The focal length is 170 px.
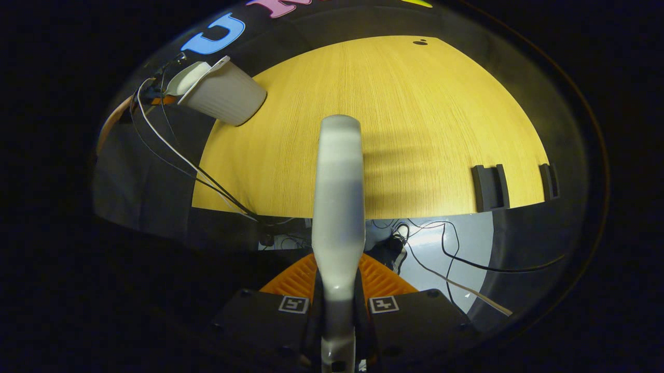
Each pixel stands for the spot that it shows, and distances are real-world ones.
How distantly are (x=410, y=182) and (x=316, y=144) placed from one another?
18.5 centimetres

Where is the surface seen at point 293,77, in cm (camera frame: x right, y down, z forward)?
(-12.4, -40.5, 40.0)

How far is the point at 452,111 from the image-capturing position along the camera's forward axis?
203 mm

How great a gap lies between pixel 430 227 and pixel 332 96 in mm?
971

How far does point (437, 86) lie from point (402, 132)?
162 millimetres

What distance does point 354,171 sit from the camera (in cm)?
10.3

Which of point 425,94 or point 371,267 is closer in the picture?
point 371,267

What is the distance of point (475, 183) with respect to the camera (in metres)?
0.173

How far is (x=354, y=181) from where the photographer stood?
102 mm

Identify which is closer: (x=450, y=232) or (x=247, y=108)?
(x=247, y=108)

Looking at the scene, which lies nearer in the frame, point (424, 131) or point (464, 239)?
point (424, 131)

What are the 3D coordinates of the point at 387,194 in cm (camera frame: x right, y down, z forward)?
(7.9, 0.6, 23.0)

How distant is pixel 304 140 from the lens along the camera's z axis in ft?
1.043

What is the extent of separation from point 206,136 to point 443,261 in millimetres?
1608

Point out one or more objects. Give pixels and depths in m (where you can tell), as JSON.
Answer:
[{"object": "dustpan", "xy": [189, 80]}, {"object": "small broom", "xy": [337, 197], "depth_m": 0.099}, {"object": "garbage bin", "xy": [223, 96], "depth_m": 0.313}]

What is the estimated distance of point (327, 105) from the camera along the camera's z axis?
1.030 feet

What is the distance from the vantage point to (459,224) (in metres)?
0.810

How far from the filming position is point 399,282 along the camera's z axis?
86mm
